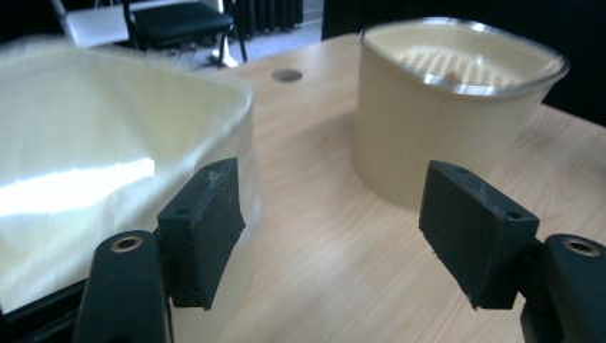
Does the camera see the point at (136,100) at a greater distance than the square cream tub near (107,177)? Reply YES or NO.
NO
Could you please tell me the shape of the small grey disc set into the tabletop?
Round
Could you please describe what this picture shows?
Two dark gripper fingers reach over a light wood-grain table holding two cream-colored containers, with a dark chair in the background.
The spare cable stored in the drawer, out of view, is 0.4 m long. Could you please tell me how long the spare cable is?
The spare cable is 0.4 m long.
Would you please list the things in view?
Two cream containers, a wooden-looking table, a chair and black gripper fingers are in view.
